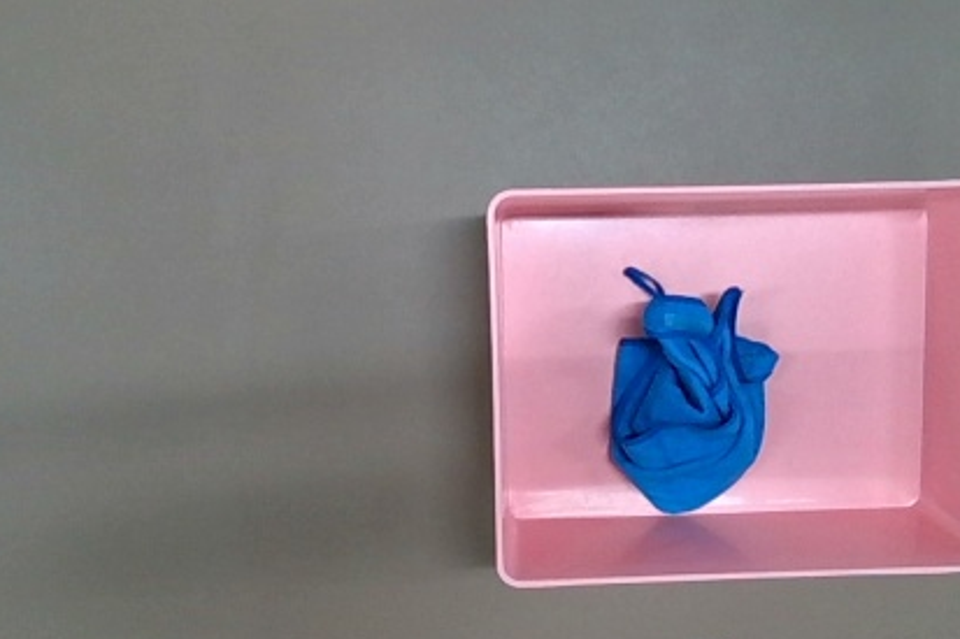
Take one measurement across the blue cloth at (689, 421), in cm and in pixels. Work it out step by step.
Physical span ≈ 14.9 cm
Edge pixels: (679, 511), (703, 303)
Span in the image = sqrt((703 - 679)^2 + (511 - 303)^2) = 209 px
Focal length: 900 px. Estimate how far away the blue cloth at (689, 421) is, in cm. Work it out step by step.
Distance from the camera = focal length * physical span / span in the image = 900 * 14.9 / 209 = 64.2 cm
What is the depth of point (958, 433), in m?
0.601
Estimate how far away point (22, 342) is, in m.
0.631
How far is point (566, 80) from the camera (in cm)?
61.3
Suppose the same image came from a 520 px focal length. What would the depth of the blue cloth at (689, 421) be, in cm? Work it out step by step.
Distance from the camera = focal length * physical span / span in the image = 520 * 14.9 / 209 = 37.1 cm
